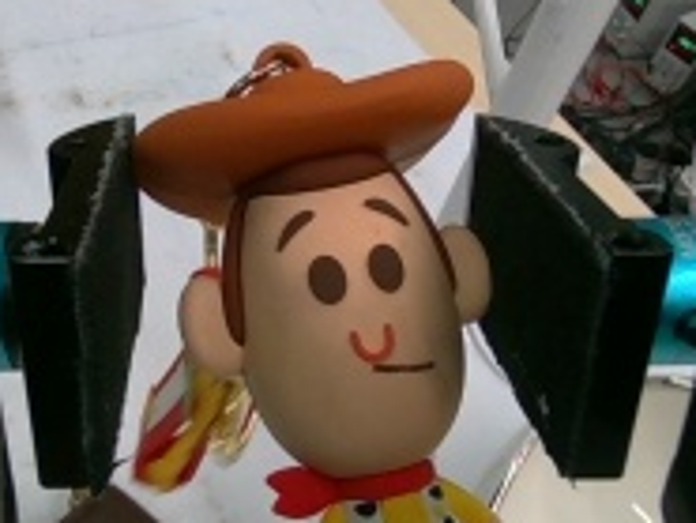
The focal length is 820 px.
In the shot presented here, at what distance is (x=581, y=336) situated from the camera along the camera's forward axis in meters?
0.088

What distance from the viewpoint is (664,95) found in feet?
5.738

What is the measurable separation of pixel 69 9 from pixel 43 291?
46.3cm

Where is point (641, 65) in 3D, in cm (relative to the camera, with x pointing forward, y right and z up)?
(180.0, 61.0, 41.5)

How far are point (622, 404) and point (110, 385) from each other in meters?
0.055

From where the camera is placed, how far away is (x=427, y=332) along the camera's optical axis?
0.329 ft

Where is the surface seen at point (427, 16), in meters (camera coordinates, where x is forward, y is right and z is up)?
(0.589, 0.055, 0.175)

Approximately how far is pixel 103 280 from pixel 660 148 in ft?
5.512

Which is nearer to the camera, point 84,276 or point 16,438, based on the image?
point 84,276

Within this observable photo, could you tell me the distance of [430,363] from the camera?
0.329 feet

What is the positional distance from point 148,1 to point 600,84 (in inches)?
54.88

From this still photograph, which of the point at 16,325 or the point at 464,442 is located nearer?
the point at 16,325

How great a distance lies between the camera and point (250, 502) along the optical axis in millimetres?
322

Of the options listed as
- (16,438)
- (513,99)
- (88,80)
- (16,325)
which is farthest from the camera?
(88,80)

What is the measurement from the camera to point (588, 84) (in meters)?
1.731

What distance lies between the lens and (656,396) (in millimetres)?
277

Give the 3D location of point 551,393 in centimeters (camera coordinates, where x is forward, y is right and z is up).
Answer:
(9.5, 2.2, -1.5)

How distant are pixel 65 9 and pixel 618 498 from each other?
404 mm

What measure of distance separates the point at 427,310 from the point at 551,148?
0.083 ft

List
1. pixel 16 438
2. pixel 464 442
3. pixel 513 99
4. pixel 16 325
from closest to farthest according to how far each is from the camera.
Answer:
pixel 16 325 → pixel 513 99 → pixel 16 438 → pixel 464 442

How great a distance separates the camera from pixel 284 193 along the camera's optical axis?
0.102 metres

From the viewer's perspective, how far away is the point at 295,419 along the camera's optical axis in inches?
3.92

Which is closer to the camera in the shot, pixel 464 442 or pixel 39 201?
pixel 464 442
